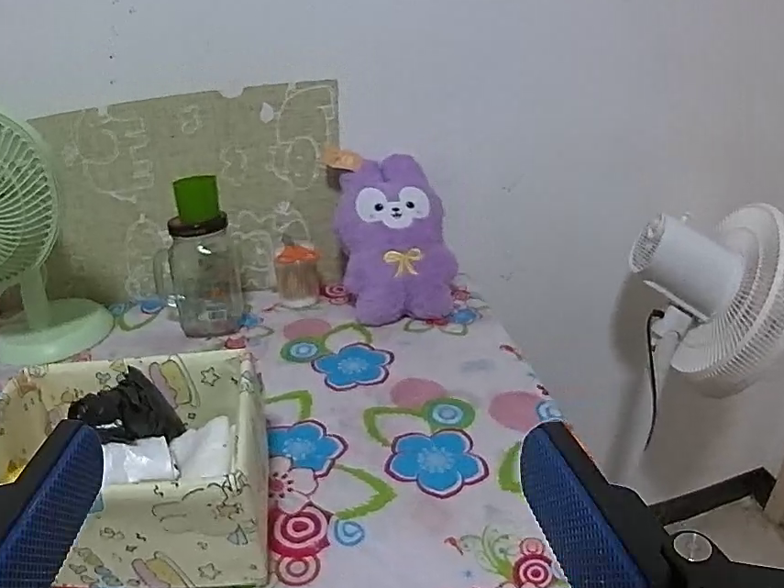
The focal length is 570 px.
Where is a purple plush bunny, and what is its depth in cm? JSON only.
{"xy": [388, 217], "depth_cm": 67.9}
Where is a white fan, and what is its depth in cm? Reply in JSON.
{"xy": [739, 287], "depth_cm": 61.2}
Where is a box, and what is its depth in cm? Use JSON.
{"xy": [189, 532], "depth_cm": 29.9}
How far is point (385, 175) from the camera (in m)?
0.724
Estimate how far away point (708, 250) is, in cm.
63.3
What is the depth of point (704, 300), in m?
0.646
